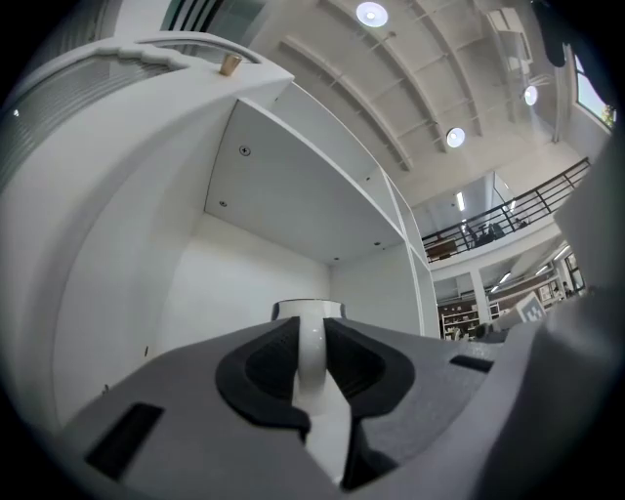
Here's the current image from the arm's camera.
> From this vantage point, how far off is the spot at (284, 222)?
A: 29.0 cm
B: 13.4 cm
A
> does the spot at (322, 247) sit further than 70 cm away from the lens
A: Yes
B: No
B
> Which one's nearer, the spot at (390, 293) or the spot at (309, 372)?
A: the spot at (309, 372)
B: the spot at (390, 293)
A
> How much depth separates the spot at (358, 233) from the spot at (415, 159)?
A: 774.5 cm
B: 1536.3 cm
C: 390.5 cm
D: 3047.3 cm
C
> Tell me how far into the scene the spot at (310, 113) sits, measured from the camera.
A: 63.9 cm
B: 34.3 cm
B
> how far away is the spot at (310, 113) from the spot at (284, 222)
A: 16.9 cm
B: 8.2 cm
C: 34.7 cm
C
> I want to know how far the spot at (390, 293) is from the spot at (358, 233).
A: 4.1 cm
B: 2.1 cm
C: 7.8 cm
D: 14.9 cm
D
